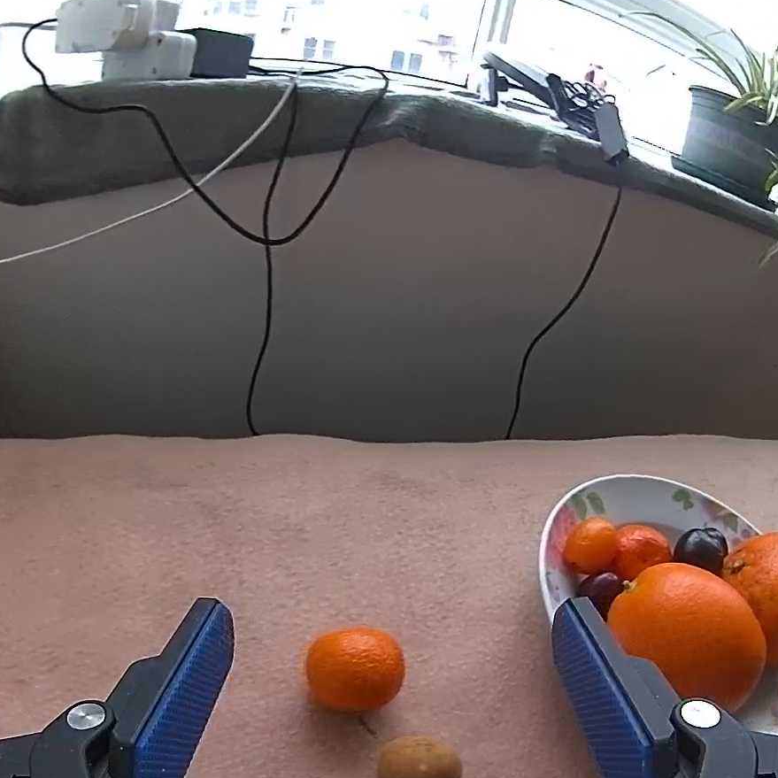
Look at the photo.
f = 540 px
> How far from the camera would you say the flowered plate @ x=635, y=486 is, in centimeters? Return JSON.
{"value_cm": 29.4}
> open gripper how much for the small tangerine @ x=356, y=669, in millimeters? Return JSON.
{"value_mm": 38}
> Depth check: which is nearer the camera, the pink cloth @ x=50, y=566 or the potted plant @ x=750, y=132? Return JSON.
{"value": "pink cloth"}
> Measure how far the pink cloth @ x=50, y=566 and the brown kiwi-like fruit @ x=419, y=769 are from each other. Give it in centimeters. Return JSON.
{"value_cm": 18.7}
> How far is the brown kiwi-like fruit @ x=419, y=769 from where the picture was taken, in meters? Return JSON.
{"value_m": 0.165}
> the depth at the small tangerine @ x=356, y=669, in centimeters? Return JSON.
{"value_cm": 18.4}
